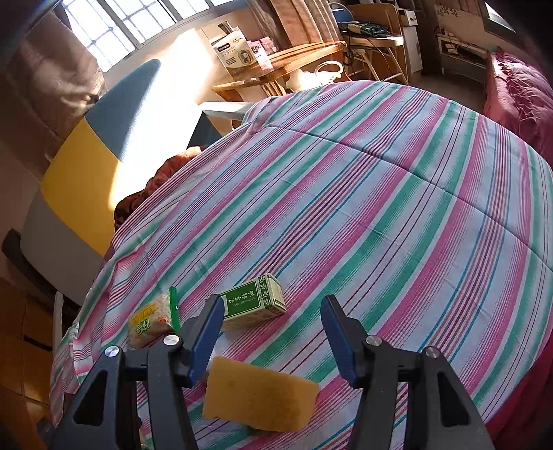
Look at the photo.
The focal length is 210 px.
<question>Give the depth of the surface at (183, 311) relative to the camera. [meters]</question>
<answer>The depth is 0.238 m.</answer>
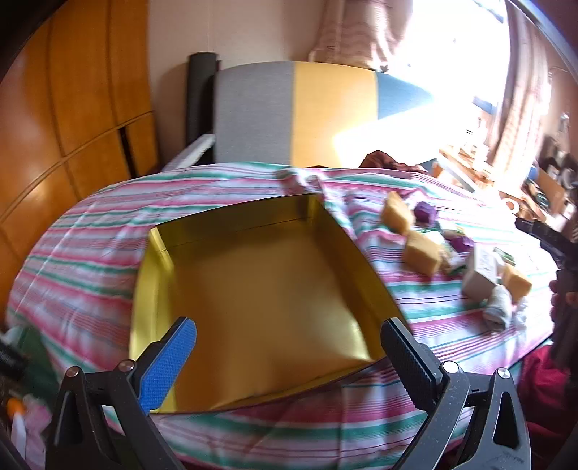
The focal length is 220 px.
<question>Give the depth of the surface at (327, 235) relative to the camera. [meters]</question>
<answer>The depth is 0.348 m.</answer>
